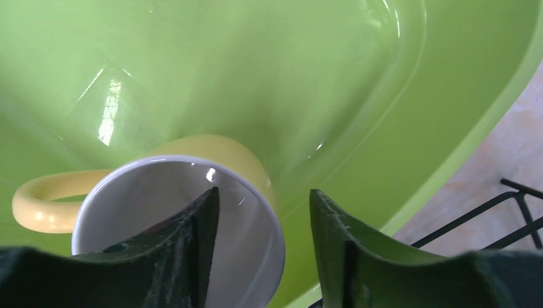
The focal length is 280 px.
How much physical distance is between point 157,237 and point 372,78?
0.554 ft

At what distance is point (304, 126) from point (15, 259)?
0.18 metres

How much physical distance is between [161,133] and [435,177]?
6.72 inches

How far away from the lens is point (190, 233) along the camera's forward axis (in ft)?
0.30

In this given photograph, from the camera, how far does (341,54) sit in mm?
189

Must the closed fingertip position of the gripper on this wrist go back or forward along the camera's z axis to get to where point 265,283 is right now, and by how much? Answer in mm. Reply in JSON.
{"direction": "back", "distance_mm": 31}

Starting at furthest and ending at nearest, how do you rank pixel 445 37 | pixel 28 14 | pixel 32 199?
pixel 28 14 → pixel 445 37 → pixel 32 199

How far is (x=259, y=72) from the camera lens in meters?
0.19

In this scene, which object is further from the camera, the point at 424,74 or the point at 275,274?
the point at 424,74

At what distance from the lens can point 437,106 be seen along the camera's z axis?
5.91 inches

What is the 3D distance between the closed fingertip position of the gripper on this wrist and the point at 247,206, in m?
0.05

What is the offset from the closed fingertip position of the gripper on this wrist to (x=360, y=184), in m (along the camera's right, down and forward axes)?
(0.057, -0.003, 0.016)

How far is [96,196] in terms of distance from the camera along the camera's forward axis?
0.341 ft

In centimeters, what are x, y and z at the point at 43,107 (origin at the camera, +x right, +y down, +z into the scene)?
(-15.7, -3.3, 18.8)

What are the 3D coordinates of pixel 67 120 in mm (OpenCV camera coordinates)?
(-142, -25, 191)

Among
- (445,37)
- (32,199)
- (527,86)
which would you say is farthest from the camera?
(527,86)

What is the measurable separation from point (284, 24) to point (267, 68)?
0.03 meters

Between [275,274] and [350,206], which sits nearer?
[275,274]

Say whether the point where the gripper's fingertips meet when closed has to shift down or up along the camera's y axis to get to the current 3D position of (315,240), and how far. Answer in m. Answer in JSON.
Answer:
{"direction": "down", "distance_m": 0.019}

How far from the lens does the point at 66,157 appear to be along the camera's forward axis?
193 millimetres

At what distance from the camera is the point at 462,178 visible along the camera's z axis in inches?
8.58

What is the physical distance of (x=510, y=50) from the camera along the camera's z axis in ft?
0.41

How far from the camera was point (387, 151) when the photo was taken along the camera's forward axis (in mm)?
165

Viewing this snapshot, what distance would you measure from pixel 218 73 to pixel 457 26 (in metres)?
0.14

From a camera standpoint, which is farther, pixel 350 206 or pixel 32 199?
pixel 350 206

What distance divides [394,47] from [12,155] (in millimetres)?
256

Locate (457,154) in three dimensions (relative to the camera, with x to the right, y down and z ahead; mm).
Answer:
(86, 0, 128)
